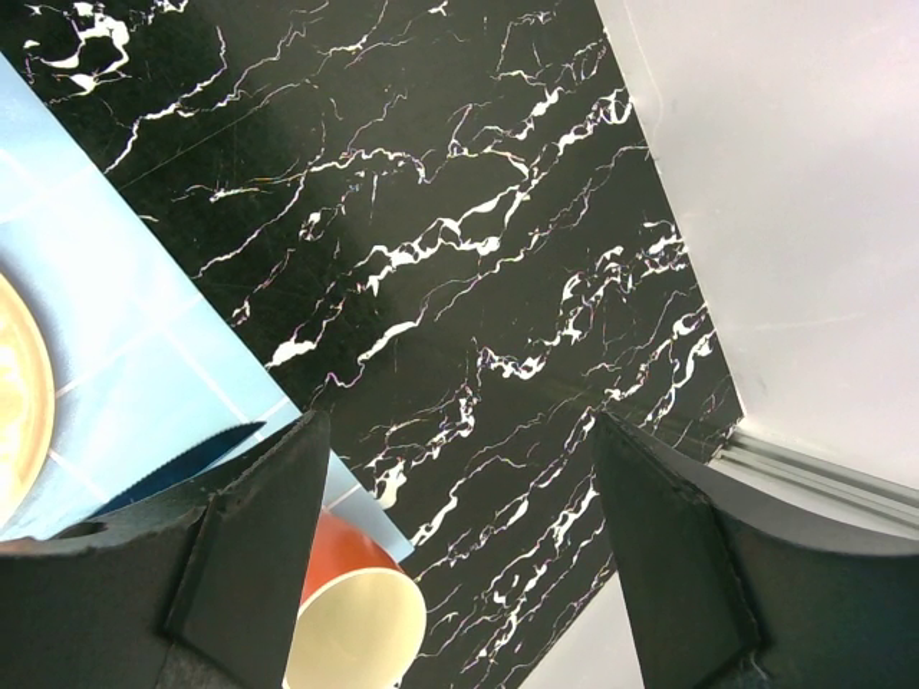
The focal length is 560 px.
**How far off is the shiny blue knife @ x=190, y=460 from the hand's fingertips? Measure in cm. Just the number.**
25

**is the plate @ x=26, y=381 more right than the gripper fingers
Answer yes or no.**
no

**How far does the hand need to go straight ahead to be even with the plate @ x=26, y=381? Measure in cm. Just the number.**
9

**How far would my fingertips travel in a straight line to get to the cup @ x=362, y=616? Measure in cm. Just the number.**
25

